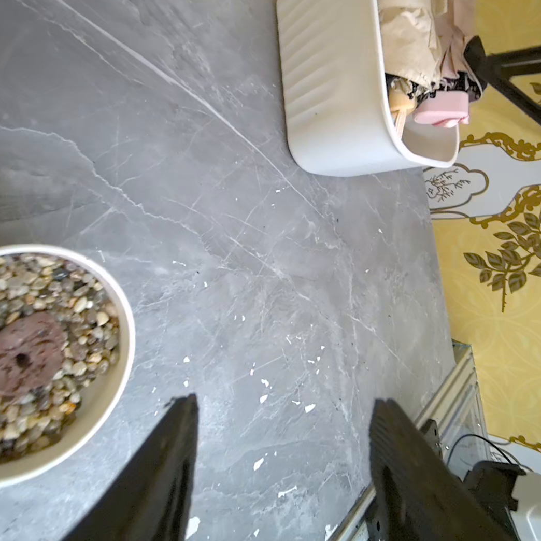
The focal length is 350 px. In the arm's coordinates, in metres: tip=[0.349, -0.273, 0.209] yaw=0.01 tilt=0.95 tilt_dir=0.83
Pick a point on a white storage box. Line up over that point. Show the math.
White storage box: pixel (344, 141)
Going straight down, the gripper lands at: (121, 354)
Gap right in the image: about 0.191 m
Gap up in the image: about 0.158 m
Image right, in the arm's axes = (cos(yaw), sin(yaw)) = (cos(0.01), sin(0.01)) = (1.000, 0.010)
Image up, in the arm's axes = (-sin(yaw), cos(yaw)) = (-0.010, 1.000)
Move = gap right * image right + gap up * image up = 0.191 * (1.000, 0.010) + 0.158 * (-0.010, 1.000) = (0.189, 0.160) m
New position = tip + move = (0.349, -0.273) + (0.189, 0.160) = (0.538, -0.113) m
Length of the move = sqrt(0.189^2 + 0.160^2) = 0.248 m
Lined up already (within 0.02 m)? 0.248 >= 0.02, so no
